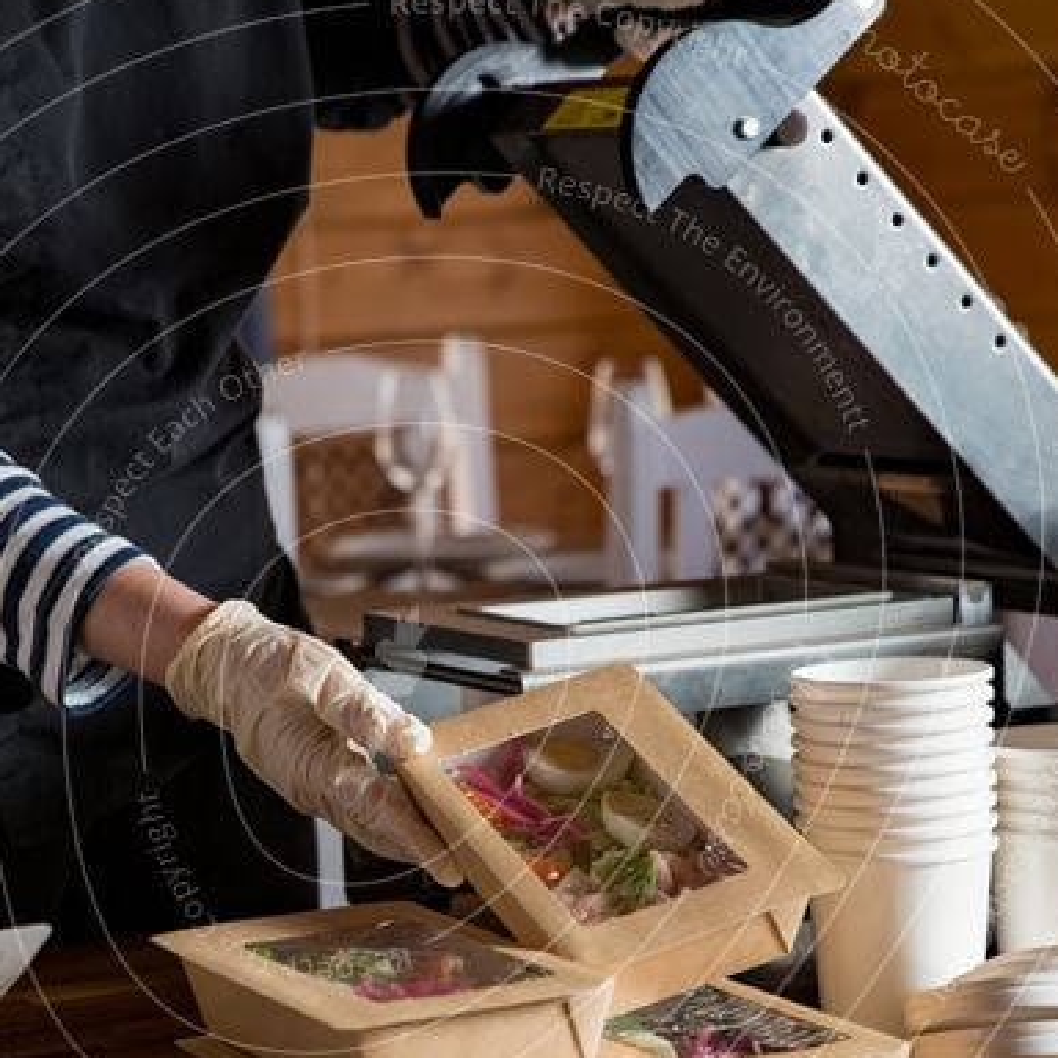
the white latex glove located at (309,728) z-depth - 6.0ft
